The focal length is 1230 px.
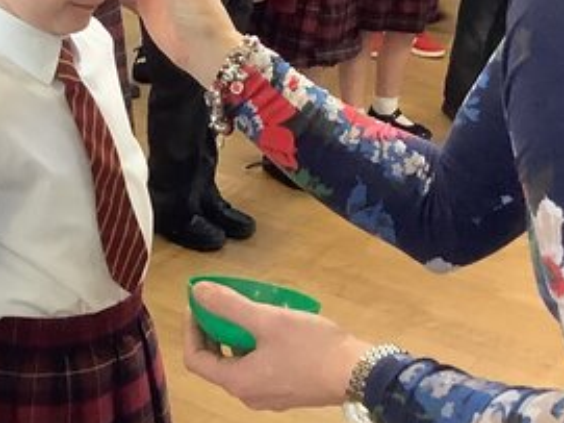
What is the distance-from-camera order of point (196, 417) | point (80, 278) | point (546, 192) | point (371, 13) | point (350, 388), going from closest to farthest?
point (546, 192) < point (350, 388) < point (80, 278) < point (196, 417) < point (371, 13)

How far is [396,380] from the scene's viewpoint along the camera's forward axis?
100 centimetres

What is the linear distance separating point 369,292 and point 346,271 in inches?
4.5

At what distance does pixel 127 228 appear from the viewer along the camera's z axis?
50.5 inches

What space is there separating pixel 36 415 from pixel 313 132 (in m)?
0.42

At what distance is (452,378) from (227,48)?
428 millimetres

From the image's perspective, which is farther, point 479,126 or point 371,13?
point 371,13

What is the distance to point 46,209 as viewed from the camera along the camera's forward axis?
4.06 ft

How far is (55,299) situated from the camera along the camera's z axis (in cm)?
126

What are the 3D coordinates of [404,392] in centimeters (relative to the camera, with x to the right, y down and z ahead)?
(9, 14, 99)

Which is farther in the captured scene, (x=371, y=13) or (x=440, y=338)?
(x=371, y=13)

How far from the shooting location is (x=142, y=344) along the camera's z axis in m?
1.38

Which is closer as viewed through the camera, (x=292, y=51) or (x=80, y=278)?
(x=80, y=278)

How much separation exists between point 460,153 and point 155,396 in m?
0.48

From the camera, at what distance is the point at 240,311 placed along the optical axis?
1.11 meters

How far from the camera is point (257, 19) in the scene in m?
3.29

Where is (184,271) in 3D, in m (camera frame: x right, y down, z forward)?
(-0.22, 0.14, 2.80)

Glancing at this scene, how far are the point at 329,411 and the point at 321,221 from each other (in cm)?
85

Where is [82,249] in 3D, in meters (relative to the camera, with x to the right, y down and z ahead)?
(-0.21, 0.04, 1.26)

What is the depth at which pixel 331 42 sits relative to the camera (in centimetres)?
332

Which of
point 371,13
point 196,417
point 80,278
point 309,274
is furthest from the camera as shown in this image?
point 371,13

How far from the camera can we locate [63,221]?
1248 millimetres

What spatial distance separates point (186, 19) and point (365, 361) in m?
0.41
